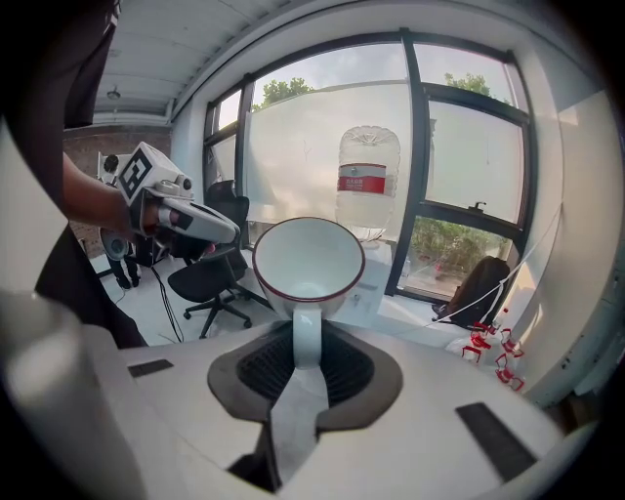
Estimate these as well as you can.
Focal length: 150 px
- Does the surface at 365,338 or the cup seen at 309,260 sit farther from the camera? Format: JSON
- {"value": "cup seen at 309,260"}
- Guess how far the surface at 217,147 is from the lens. Answer in centimetres. Format: JSON
- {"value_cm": 173.8}
- How much farther off is the surface at 380,192 than the surface at 279,272 in centimetres? Format: JSON
- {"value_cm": 37.5}
- Work out how far the surface at 222,203 is from the camera's viewpoint. Answer in centimetres. Format: JSON
- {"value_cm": 111.7}
- Tell me how far it is between the cup seen at 309,260 and the surface at 380,192. Answer in centimetres. Format: JSON
- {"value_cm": 48.5}
- Find the depth of the surface at 379,118. Answer in centimetres. Format: JSON
- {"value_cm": 80.6}
- how far away is the surface at 250,176 from the camera in this shot
Answer in centimetres. Format: JSON
- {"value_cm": 153.4}
- How much distance lies between the surface at 365,338 and the surface at 250,176, point to point in centimetres? Format: JSON
- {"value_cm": 186.5}
